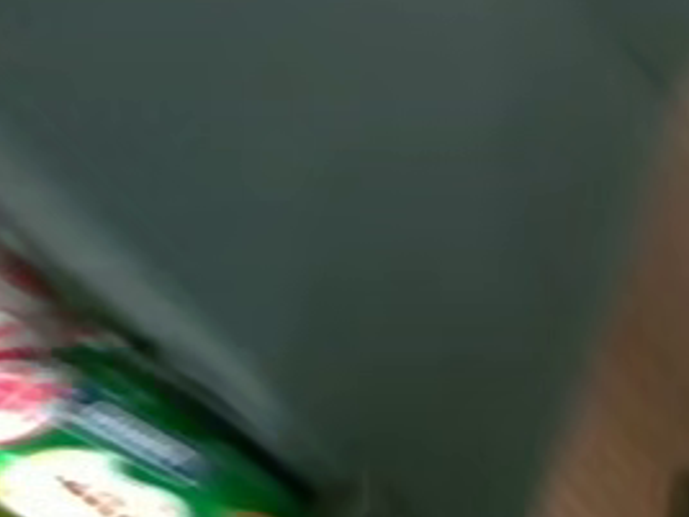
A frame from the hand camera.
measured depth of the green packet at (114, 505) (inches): 5.8
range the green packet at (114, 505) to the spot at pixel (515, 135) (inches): 4.8
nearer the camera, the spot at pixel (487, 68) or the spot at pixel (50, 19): spot at pixel (50, 19)
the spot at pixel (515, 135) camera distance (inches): 8.1
